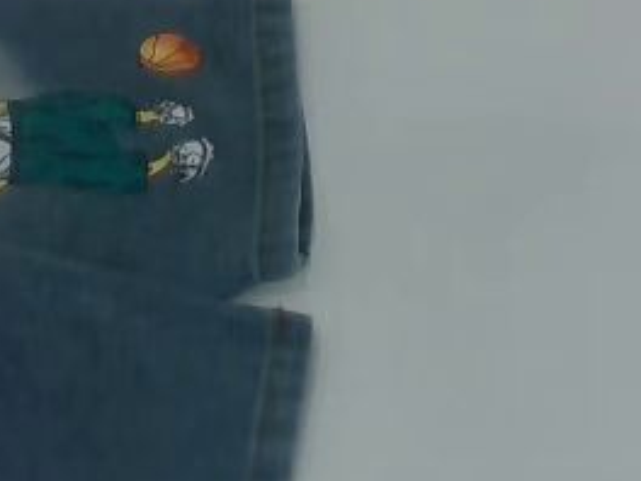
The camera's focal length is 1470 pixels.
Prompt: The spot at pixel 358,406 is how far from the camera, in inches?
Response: Close to 21.0 in.

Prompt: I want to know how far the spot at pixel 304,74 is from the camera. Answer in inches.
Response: Its depth is about 26.1 in.

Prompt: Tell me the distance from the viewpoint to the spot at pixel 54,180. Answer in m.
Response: Roughly 0.611 m from the viewpoint.

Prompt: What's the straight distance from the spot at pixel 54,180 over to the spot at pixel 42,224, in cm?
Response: Around 2.7 cm, point to point.

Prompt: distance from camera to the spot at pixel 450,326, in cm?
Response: It's 55.3 cm away.

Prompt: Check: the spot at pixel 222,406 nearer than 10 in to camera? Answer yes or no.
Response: no

